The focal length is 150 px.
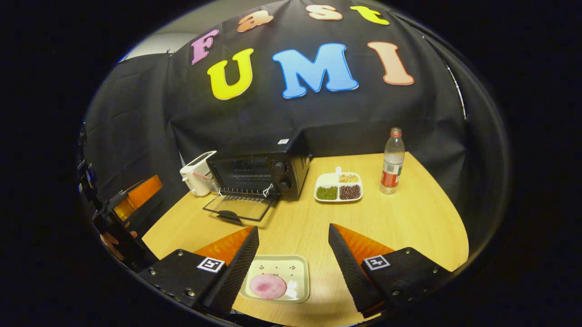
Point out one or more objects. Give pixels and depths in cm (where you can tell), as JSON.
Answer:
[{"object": "white toaster", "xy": [196, 173], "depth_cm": 54.0}, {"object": "bottle", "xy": [392, 161], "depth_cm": 32.1}, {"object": "table", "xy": [409, 218], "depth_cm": 26.5}, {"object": "tray", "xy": [300, 275], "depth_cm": 21.8}, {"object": "electric oven", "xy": [259, 170], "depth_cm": 46.3}, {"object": "pink food", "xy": [268, 285]}]

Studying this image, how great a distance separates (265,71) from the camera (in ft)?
1.758

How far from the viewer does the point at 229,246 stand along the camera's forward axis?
0.094m

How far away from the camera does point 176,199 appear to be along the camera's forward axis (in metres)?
0.977

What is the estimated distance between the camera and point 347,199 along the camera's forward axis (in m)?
0.397

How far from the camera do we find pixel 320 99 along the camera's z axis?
55.6cm

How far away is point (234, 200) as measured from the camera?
46.4 centimetres

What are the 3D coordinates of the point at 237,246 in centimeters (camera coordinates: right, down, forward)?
(-4.6, 7.5, 9.6)

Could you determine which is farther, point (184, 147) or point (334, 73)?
point (184, 147)

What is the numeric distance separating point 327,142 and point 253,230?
59.1cm

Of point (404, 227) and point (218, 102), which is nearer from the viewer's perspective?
point (404, 227)

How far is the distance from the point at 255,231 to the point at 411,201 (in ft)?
1.406

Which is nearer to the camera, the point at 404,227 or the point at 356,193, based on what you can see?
the point at 404,227

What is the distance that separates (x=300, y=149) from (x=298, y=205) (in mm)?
215

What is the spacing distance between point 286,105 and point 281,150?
334 mm

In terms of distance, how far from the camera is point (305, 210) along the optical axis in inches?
16.36

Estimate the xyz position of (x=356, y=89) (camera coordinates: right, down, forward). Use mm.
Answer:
(268, -370, 492)

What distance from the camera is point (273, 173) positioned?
42.4cm
